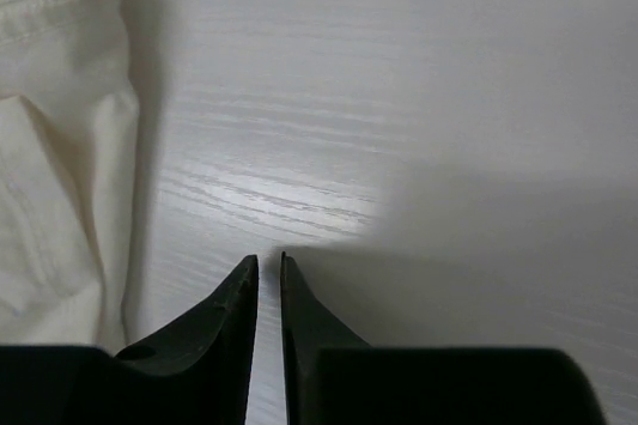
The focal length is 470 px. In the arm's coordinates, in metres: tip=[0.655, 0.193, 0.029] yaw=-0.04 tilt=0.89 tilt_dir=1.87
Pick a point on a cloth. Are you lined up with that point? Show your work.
Cloth: pixel (17, 107)
Where the gripper would land, going straight down: (271, 265)
Error right in the image ≈ -0.091 m
Error up in the image ≈ 0.052 m
Image right, in the arm's axes = (cos(yaw), sin(yaw)) = (cos(-0.04), sin(-0.04)) = (0.999, -0.040)
Image up, in the arm's axes = (-sin(yaw), cos(yaw)) = (0.040, 0.999)
Move = error right × image right + error up × image up = -0.091 × (0.999, -0.040) + 0.052 × (0.040, 0.999) = (-0.089, 0.056) m
New position = tip + move = (0.655, 0.193) + (-0.089, 0.056) = (0.566, 0.249) m
Distance to move = √((-0.089)² + 0.056²) = 0.105 m
Lined up (within 0.02 m)? 0.105 ≥ 0.02, so no
